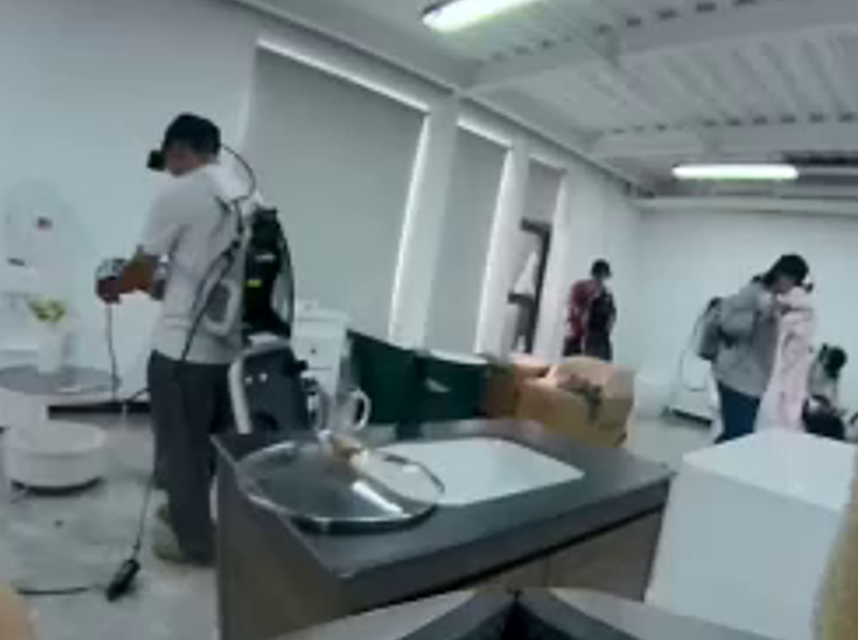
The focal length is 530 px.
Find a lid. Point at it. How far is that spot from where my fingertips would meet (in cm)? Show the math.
Where the fingertips would meet: at (537, 575), depth: about 11.0 cm
Lid: at (334, 487), depth: about 73.7 cm
Forward = object depth - fingertip depth = 73.7 - 11.0 = 62.7 cm
Right of the fingertips: about -25.1 cm
Down from the fingertips: about 17.5 cm
Total distance = sqrt(forward^2 + right^2 + down^2) = sqrt(62.7^2 + (-25.1)^2 + 17.5^2) = 69.8 cm
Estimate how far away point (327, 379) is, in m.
3.313
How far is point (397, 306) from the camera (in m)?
4.323
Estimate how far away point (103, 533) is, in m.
1.635
